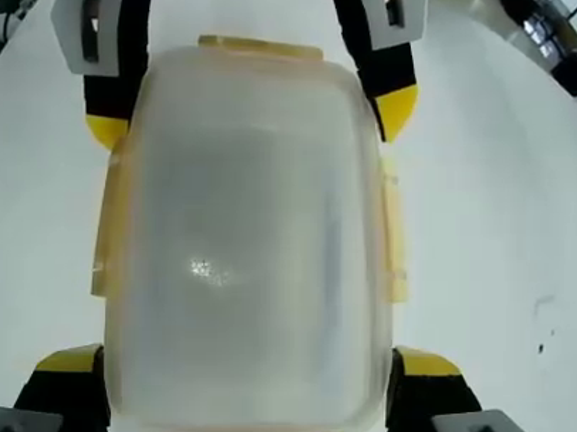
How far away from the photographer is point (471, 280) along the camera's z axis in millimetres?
213

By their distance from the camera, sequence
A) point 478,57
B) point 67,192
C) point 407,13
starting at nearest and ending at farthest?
point 407,13, point 67,192, point 478,57

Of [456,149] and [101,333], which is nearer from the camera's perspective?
[101,333]

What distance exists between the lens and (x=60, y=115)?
167 millimetres

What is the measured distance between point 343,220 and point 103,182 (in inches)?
6.15

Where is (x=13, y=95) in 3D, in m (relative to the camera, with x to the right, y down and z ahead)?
(-0.228, -0.107, 0.160)

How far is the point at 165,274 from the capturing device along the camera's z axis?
0.164 m

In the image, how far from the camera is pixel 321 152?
20.1 cm

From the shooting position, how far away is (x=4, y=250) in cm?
13.3

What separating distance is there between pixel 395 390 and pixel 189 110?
0.193 metres

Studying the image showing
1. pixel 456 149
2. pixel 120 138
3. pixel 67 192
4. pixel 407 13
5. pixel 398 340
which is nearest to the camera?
pixel 407 13

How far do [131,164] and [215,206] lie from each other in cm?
6.1

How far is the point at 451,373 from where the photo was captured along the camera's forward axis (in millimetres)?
95

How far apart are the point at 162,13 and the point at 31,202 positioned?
202 millimetres

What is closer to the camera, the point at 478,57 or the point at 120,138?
the point at 120,138

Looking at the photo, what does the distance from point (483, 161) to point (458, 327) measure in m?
0.163

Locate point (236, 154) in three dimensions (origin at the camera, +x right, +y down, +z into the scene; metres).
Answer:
(-0.033, -0.040, 0.192)

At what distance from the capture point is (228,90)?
0.189 meters

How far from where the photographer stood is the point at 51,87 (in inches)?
6.74

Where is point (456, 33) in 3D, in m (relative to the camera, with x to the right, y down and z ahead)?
(0.259, -0.263, 0.333)

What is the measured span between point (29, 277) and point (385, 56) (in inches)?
8.84

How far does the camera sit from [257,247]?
18.0 centimetres
